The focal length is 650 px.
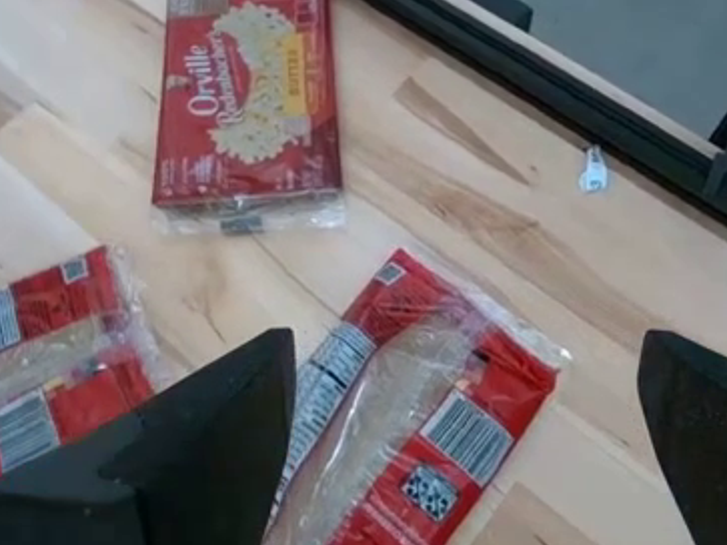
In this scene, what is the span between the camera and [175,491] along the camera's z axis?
69 millimetres

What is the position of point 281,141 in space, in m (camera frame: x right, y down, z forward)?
(-0.047, -0.076, 0.377)

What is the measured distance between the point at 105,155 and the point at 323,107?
0.443 ft

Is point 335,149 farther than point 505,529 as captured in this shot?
Yes

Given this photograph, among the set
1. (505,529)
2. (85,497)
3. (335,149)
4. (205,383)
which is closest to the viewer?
(85,497)

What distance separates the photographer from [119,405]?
0.326 m

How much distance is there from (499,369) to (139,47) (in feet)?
1.019

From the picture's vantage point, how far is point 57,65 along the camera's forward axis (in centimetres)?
42.6

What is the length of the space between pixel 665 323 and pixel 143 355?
274 millimetres

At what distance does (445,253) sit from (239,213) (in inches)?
4.72

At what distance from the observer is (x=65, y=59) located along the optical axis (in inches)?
16.85

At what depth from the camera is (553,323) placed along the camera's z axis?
1.097 feet

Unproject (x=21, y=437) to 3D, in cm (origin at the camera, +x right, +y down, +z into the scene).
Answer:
(-16.4, 7.9, 32.4)

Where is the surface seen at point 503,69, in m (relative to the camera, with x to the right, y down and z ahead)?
(0.086, -0.125, 0.387)

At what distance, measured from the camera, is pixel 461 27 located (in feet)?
1.312

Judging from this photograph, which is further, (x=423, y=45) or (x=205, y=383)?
(x=423, y=45)

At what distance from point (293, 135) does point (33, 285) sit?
163 mm

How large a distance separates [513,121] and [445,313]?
0.135 m

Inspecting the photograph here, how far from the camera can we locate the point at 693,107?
1.357m

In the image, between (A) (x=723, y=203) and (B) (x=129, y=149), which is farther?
(B) (x=129, y=149)

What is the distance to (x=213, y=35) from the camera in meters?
0.409

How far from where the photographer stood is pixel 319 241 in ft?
1.193

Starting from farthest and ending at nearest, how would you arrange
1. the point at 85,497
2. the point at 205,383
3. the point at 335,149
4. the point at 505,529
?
the point at 335,149 > the point at 505,529 > the point at 205,383 > the point at 85,497
